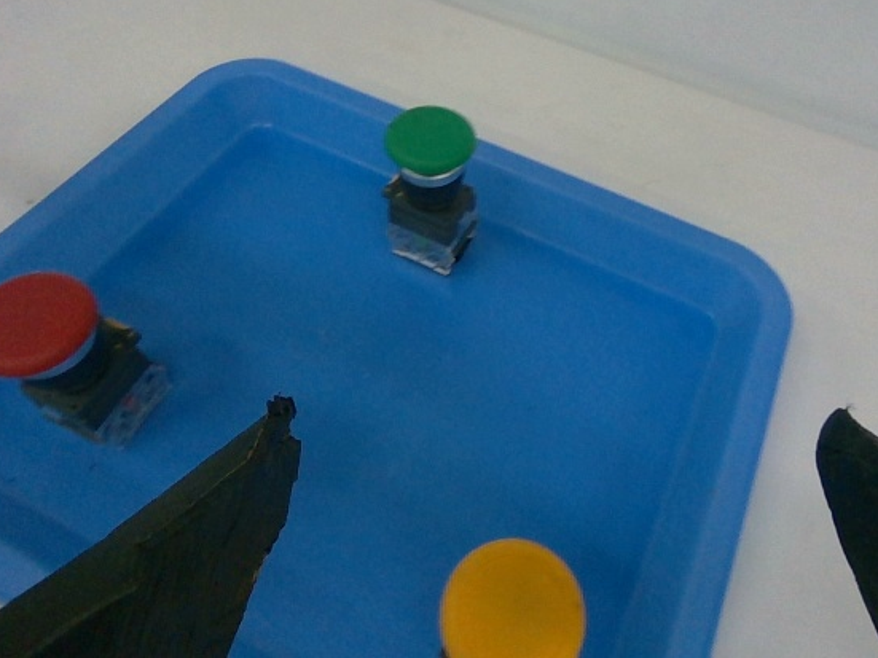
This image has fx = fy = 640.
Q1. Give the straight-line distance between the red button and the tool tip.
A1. 190 millimeters

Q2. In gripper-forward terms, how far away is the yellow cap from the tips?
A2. 27 millimeters

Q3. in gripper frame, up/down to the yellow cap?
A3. down 82 millimeters

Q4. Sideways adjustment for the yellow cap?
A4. left 6 millimeters

